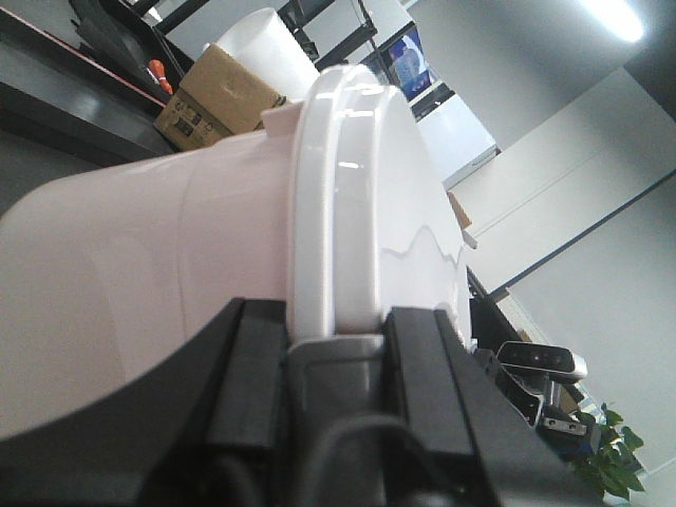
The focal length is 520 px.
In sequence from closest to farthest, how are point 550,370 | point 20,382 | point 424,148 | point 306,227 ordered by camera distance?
point 306,227 → point 20,382 → point 424,148 → point 550,370

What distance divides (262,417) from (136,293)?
80mm

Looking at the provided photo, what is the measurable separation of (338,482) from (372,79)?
0.432 feet

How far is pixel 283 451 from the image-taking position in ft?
0.276

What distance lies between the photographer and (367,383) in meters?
0.093

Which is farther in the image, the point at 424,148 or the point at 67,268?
the point at 424,148

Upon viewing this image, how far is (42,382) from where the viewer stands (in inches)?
5.94

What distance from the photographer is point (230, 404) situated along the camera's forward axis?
0.079 meters

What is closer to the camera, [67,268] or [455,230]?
[67,268]

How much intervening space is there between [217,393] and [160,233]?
0.073 metres

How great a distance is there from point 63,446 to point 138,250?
8.7 centimetres

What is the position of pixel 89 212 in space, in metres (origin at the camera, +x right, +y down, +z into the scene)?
(-0.073, -0.006, 0.163)

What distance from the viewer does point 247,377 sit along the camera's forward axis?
0.279ft

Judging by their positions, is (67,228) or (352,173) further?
(67,228)

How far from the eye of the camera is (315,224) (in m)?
0.111

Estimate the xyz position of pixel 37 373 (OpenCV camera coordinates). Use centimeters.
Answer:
(-8.3, 4.1, 15.1)

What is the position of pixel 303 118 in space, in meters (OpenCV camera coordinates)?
(-0.006, -0.028, 0.132)

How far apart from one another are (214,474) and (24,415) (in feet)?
0.353

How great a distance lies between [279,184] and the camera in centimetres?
13.3

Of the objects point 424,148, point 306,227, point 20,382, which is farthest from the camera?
point 424,148

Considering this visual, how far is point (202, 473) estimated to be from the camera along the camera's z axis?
73 mm

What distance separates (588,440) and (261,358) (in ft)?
1.379

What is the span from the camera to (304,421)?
0.089 meters
